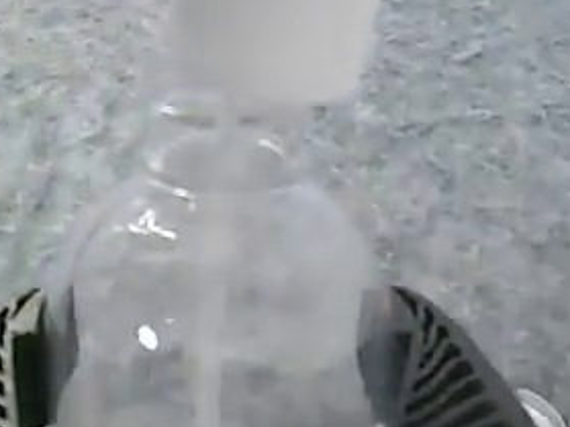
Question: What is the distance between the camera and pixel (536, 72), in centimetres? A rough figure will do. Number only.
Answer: 31

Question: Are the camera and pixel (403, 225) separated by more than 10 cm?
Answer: Yes

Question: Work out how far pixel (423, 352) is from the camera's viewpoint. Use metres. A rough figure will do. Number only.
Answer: 0.11

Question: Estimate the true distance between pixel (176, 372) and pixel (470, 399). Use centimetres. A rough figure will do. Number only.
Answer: 4

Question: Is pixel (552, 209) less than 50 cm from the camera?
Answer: Yes

